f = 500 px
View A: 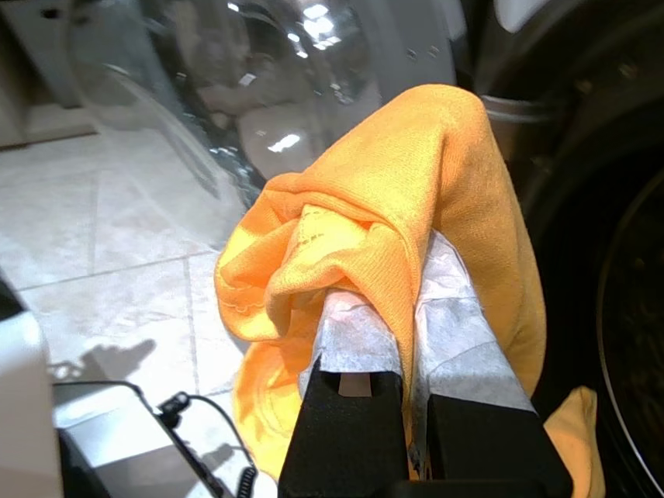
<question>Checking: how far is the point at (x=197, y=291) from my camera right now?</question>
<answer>114.5 cm.</answer>
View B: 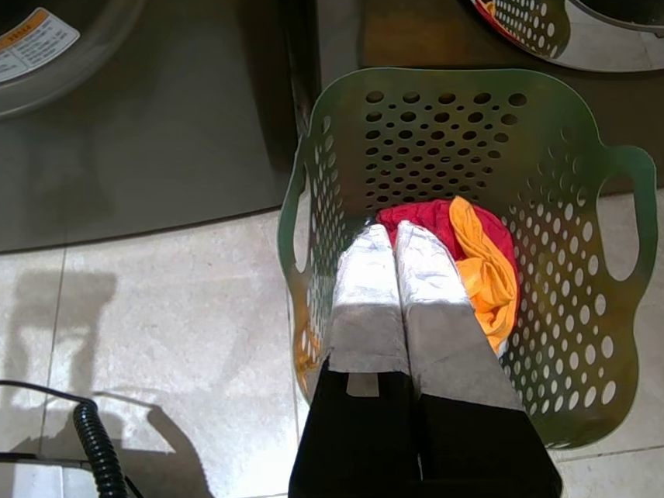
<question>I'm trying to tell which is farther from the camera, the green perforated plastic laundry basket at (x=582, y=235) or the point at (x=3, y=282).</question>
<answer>The point at (x=3, y=282).</answer>
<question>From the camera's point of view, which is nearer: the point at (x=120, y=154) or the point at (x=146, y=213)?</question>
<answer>The point at (x=120, y=154).</answer>
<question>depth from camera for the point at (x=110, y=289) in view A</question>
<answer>115.9 cm.</answer>
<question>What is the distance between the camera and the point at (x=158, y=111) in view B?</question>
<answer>58.9 cm.</answer>
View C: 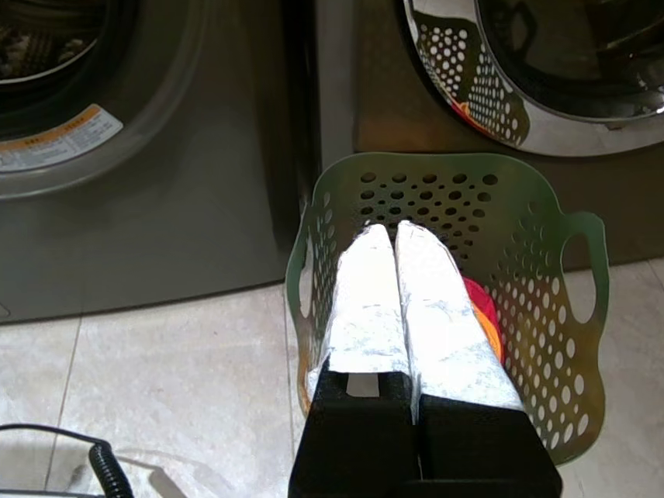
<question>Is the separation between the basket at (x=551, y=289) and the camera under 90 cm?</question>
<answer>Yep.</answer>
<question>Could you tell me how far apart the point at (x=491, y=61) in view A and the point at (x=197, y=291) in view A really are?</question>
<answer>91.1 cm.</answer>
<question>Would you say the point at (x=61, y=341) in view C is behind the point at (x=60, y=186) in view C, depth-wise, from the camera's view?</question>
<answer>Yep.</answer>
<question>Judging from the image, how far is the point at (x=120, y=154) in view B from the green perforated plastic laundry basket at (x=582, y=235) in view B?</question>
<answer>54.7 cm.</answer>
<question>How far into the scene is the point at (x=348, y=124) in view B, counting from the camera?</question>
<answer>58.3 cm.</answer>
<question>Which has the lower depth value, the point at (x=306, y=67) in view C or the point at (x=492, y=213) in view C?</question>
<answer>The point at (x=306, y=67) in view C.</answer>
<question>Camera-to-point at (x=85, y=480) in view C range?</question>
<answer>71.1 cm.</answer>
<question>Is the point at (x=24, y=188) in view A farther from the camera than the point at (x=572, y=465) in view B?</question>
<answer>Yep.</answer>
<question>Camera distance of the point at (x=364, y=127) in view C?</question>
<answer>60.5 cm.</answer>
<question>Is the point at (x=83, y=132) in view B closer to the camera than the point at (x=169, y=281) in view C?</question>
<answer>Yep.</answer>
